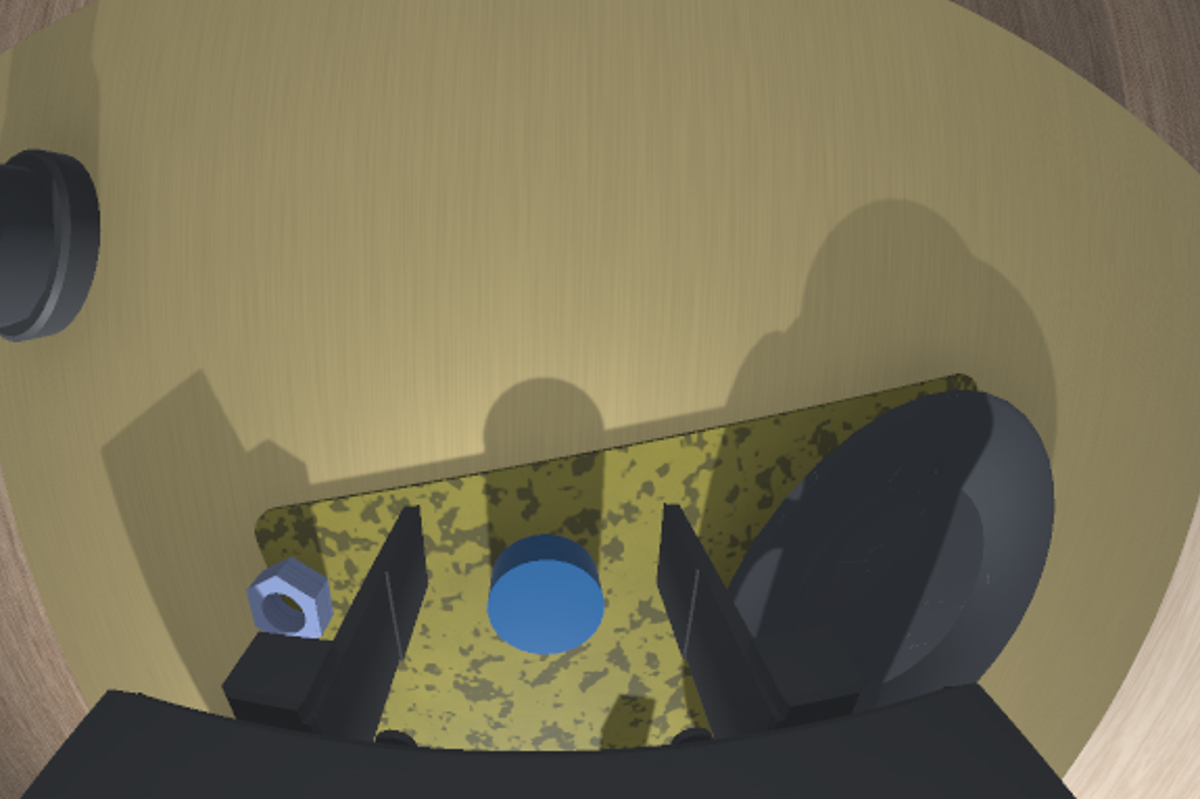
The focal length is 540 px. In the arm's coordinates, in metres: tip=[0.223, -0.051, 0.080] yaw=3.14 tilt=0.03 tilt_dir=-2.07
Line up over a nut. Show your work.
Nut: at (297, 587)
Going straight down, the gripper lands at: (539, 455)
Error right in the picture ≈ -0.098 m
Error up in the picture ≈ -0.050 m
Picture right, in the arm's axes = (cos(yaw), sin(yaw)) = (cos(3.14), sin(3.14)) = (-1.000, 0.002)
Picture up, in the arm's axes = (-sin(yaw), cos(yaw)) = (-0.002, -1.000)
Move = error right * picture right + error up * picture up = -0.098 * (-1.000, 0.002) + (-0.050) * (-0.002, -1.000) = (0.098, 0.050) m
New position = tip + move = (0.223, -0.051) + (0.098, 0.050) = (0.321, -0.001) m
Distance to move = sqrt(0.098^2 + 0.050^2) = 0.110 m
Lined up to begin with (within 0.02 m)? 0.110 >= 0.02, so no
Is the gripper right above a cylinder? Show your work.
Cylinder: at (545, 595)
Going straight down, the gripper lands at: (539, 455)
Error right in the picture ≈ 0.001 m
Error up in the picture ≈ -0.047 m
Picture right, in the arm's axes = (cos(yaw), sin(yaw)) = (cos(3.14), sin(3.14)) = (-1.000, 0.002)
Picture up, in the arm's axes = (-sin(yaw), cos(yaw)) = (-0.002, -1.000)
Move = error right * picture right + error up * picture up = 0.001 * (-1.000, 0.002) + (-0.047) * (-0.002, -1.000) = (-0.001, 0.047) m
New position = tip + move = (0.223, -0.051) + (-0.001, 0.047) = (0.222, -0.004) m
Distance to move = sqrt((-0.001)^2 + 0.047^2) = 0.047 m
Lined up (within 0.02 m)? 0.047 >= 0.02, so no
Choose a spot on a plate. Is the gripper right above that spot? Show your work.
Plate: at (910, 545)
Going straight down, the gripper lands at: (539, 455)
Error right in the picture ≈ 0.174 m
Error up in the picture ≈ -0.048 m
Picture right, in the arm's axes = (cos(yaw), sin(yaw)) = (cos(3.14), sin(3.14)) = (-1.000, 0.002)
Picture up, in the arm's axes = (-sin(yaw), cos(yaw)) = (-0.002, -1.000)
Move = error right * picture right + error up * picture up = 0.174 * (-1.000, 0.002) + (-0.048) * (-0.002, -1.000) = (-0.174, 0.048) m
New position = tip + move = (0.223, -0.051) + (-0.174, 0.048) = (0.049, -0.003) m
Distance to move = sqrt((-0.174)^2 + 0.048^2) = 0.180 m
Lined up (within 0.02 m)? 0.180 >= 0.02, so no
